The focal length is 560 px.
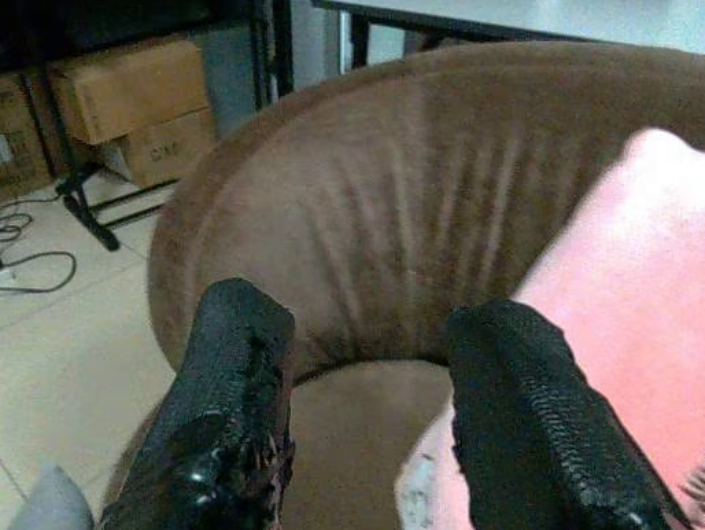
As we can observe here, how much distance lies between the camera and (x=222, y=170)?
0.583 metres

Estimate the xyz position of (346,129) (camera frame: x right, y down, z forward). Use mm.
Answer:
(-7, -148, 612)

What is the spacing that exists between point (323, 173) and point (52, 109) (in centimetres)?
119.7

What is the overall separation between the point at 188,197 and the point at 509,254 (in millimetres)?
349

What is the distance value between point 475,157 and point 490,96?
6.8cm

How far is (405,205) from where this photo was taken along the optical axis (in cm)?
62.7

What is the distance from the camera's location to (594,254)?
36.4cm

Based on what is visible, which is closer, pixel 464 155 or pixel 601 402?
pixel 601 402

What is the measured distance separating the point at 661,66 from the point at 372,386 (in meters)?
0.461

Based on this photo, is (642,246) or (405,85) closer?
(642,246)

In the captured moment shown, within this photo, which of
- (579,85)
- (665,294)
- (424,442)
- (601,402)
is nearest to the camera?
(601,402)

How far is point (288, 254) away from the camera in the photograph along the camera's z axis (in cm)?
60.2

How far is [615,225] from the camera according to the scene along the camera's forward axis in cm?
36.3

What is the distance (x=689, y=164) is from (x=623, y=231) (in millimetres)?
69

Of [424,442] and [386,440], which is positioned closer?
[424,442]

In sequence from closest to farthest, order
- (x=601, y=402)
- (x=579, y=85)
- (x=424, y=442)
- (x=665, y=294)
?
(x=601, y=402) → (x=665, y=294) → (x=424, y=442) → (x=579, y=85)

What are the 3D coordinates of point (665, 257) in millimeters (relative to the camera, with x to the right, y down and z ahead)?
(179, -4, 324)

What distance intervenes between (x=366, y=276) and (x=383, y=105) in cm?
19.4

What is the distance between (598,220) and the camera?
0.377 metres

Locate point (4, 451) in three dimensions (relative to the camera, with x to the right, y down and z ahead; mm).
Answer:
(-659, 353, 1021)

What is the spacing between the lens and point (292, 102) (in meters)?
0.636

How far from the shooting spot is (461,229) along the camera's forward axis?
62.2cm

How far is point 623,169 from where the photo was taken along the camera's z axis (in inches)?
15.58
